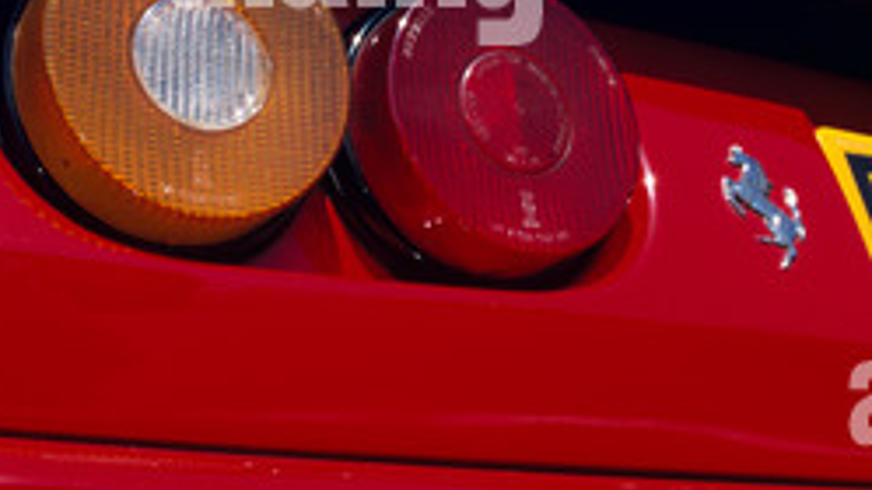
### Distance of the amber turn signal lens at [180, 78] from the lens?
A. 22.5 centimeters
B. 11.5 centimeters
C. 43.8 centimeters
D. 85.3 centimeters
D

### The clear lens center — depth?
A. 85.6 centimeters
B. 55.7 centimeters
A

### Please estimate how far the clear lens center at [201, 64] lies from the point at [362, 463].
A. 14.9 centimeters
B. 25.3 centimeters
A

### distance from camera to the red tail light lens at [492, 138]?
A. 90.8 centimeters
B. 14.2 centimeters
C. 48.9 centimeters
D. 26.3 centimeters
A

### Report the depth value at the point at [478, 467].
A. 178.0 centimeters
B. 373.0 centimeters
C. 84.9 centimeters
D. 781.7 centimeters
C

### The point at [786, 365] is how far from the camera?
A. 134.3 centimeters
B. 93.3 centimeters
B

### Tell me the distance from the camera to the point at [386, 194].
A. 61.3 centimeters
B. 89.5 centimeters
B

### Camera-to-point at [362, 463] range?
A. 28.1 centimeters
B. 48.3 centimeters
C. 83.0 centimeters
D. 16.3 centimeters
C

